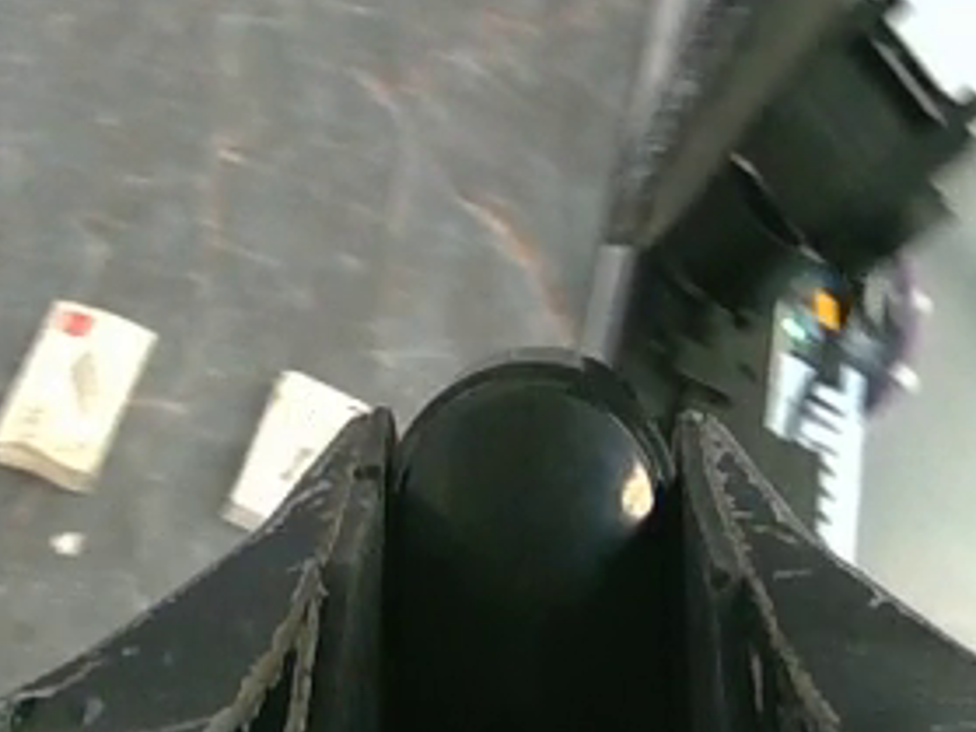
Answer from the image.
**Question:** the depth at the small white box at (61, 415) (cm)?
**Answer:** 41.7

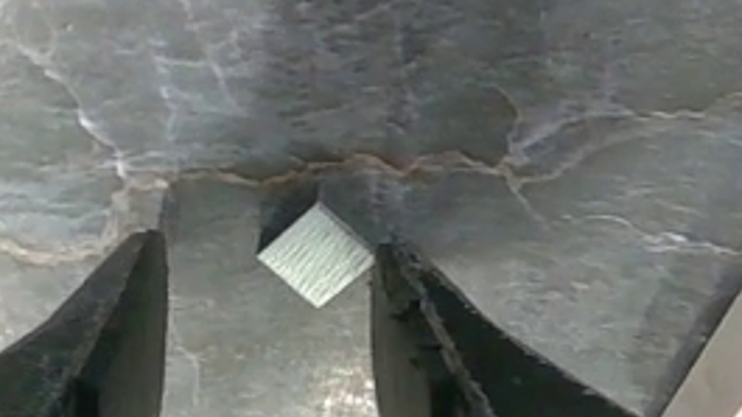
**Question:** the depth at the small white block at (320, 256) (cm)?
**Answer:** 15.3

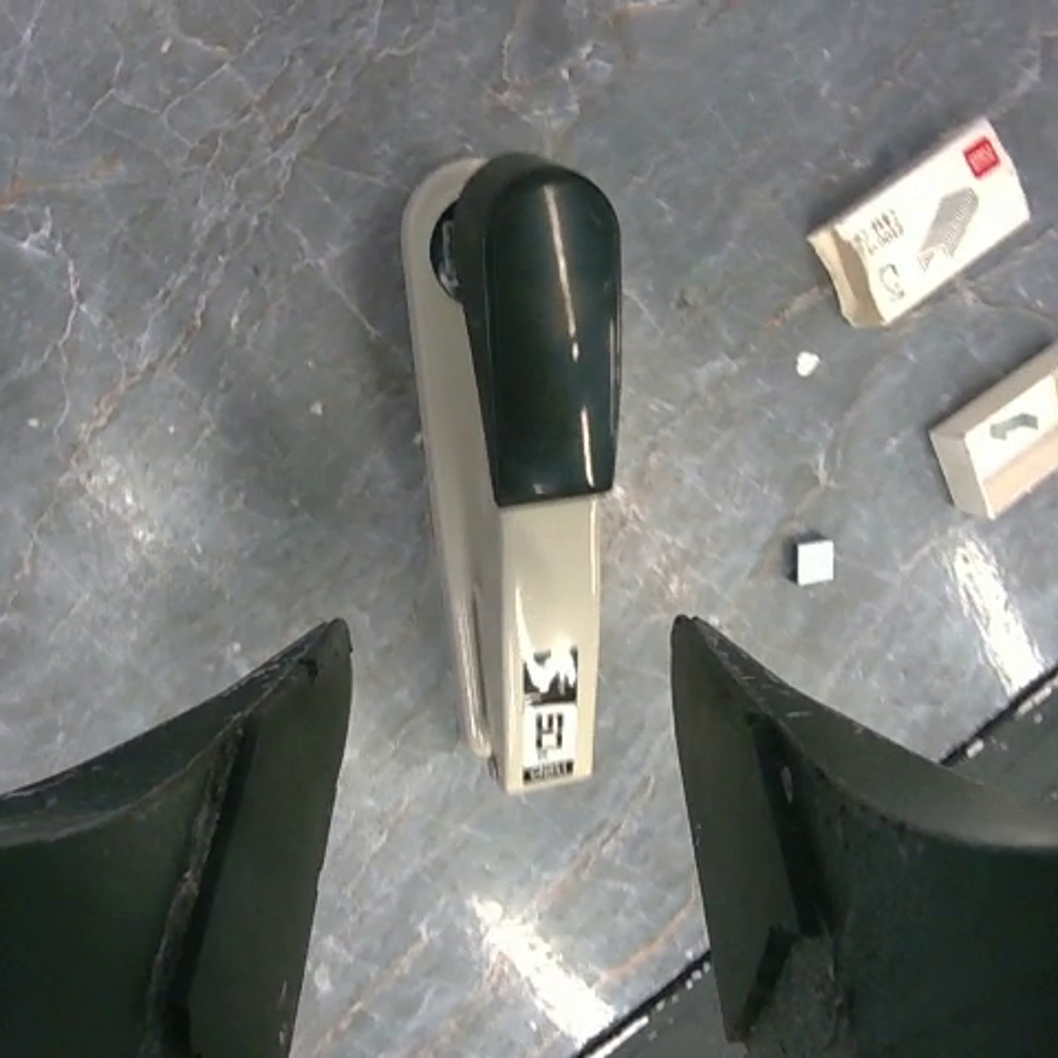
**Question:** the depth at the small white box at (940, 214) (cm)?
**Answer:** 22.7

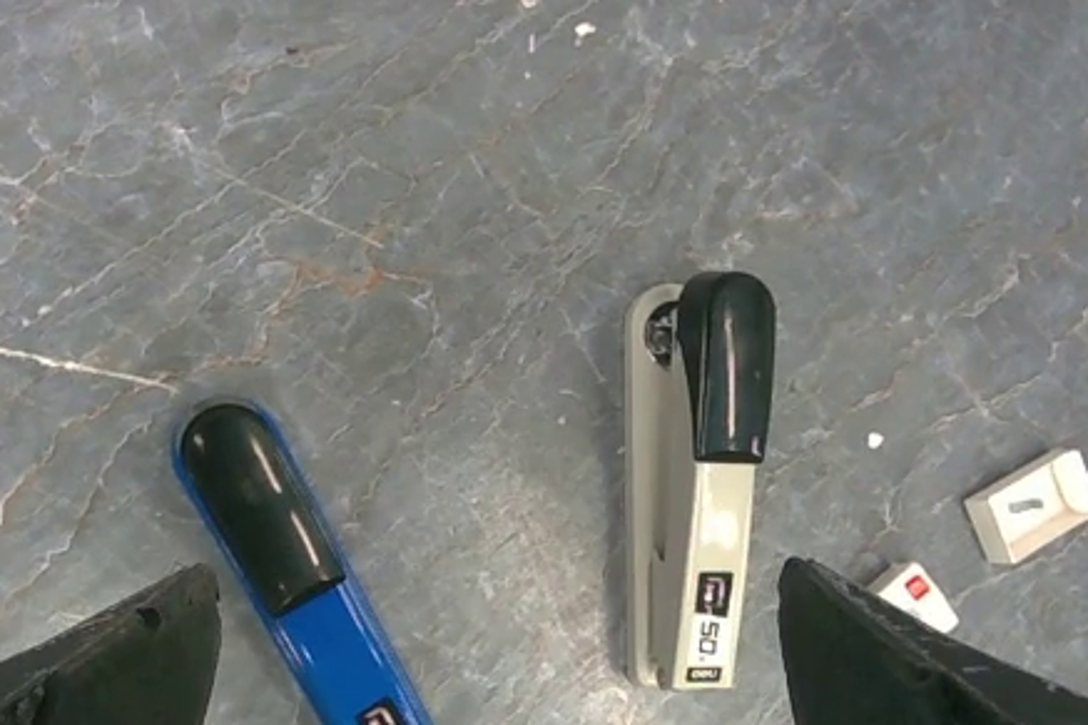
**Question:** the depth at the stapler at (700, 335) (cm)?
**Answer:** 32.4

